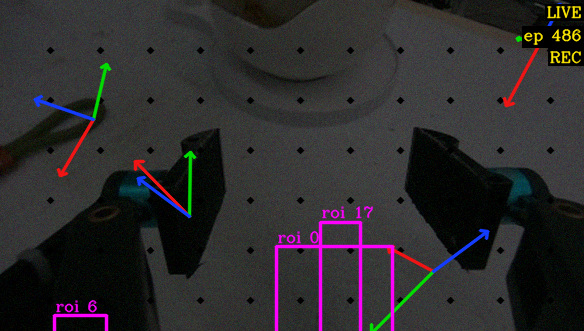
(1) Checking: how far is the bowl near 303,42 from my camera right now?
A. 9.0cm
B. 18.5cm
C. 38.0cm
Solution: B
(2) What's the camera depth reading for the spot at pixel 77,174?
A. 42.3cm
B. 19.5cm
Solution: B
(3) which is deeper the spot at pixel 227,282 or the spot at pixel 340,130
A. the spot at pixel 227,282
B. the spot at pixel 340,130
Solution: B
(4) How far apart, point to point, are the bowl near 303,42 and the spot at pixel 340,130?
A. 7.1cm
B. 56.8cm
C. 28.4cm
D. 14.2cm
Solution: A
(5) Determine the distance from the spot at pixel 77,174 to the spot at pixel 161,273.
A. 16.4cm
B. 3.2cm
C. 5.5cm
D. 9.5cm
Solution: D
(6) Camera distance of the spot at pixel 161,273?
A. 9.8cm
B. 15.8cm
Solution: B
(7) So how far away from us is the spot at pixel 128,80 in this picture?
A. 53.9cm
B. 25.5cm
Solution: B
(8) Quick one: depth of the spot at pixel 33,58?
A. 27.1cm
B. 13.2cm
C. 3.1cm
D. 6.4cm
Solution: A
